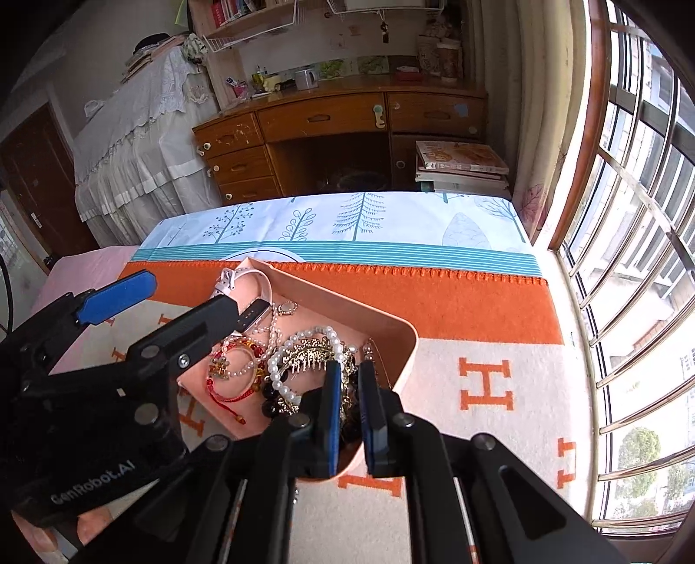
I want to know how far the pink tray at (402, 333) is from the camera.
Close to 18.5 cm.
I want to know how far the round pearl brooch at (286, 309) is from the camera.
Close to 25.0 cm.
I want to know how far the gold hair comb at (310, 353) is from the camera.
Close to 20.4 cm.
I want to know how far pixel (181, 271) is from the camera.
Close to 32.8 cm.
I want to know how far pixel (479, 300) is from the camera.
Close to 23.0 cm.
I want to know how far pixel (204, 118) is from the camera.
Close to 96.3 cm.
